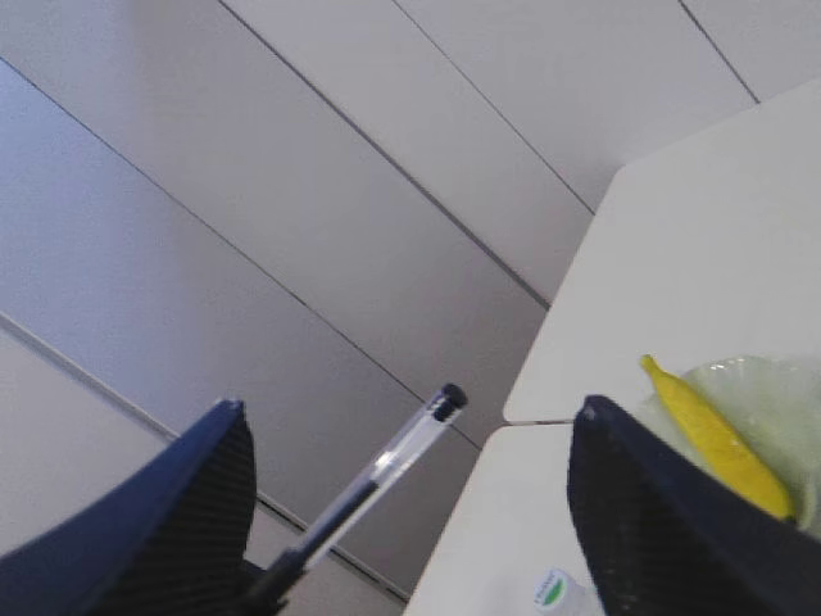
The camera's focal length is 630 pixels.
In this wrist-cam shot, is the bottle cap on the left or the right side of the fingers?
=> right
how far up or down should you move the gripper, in its own frame, to line up on the bottle cap? Measure in millimeters. Leave out the unit. Positive means up.
=> -308
how far forward must the claw go to be level with the bottle cap
Measure in millimeters. Leave out the unit.
=> 212
